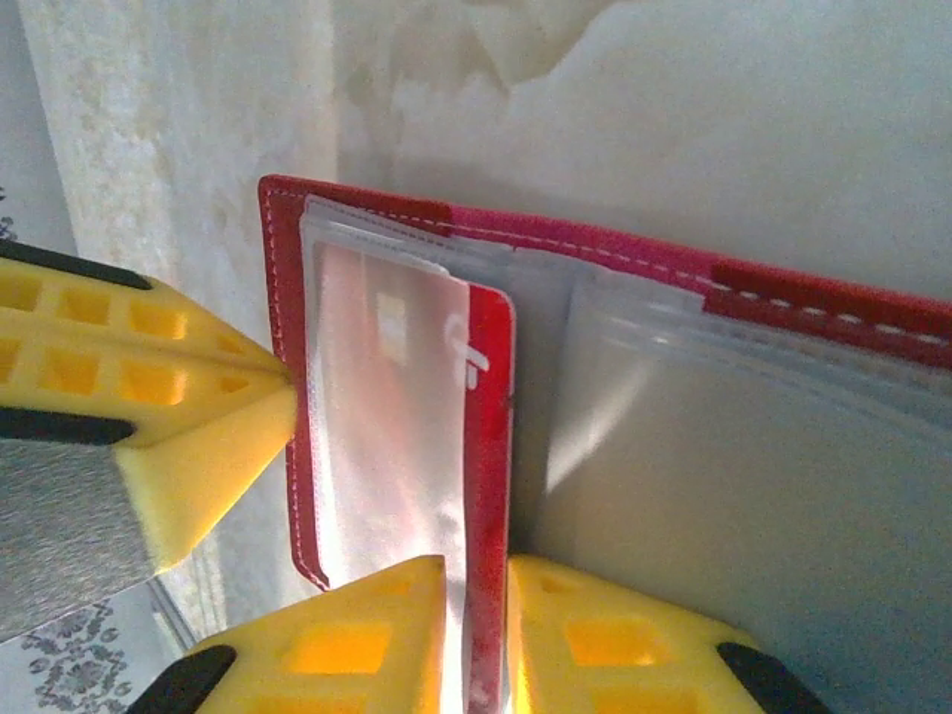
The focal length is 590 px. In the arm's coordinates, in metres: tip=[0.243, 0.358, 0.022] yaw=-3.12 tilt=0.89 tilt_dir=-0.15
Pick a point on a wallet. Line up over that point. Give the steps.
Wallet: at (705, 430)
Where the gripper would land: (487, 580)
Gap right in the picture ≈ 0.028 m
Gap up in the picture ≈ 0.033 m
Picture right, in the arm's axes = (cos(yaw), sin(yaw)) = (cos(-3.12), sin(-3.12)) = (-1.000, -0.022)
Picture up, in the arm's axes = (-sin(yaw), cos(yaw)) = (0.022, -1.000)
Move = gap right × picture right + gap up × picture up = 0.028 × (-1.000, -0.022) + 0.033 × (0.022, -1.000) = (-0.027, -0.034) m
New position = tip + move = (0.243, 0.358) + (-0.027, -0.034) = (0.216, 0.324) m
Distance to move = √((-0.027)² + (-0.034)²) = 0.043 m
Lined up before the move (within 0.02 m)? 0.043 ≥ 0.02, so no
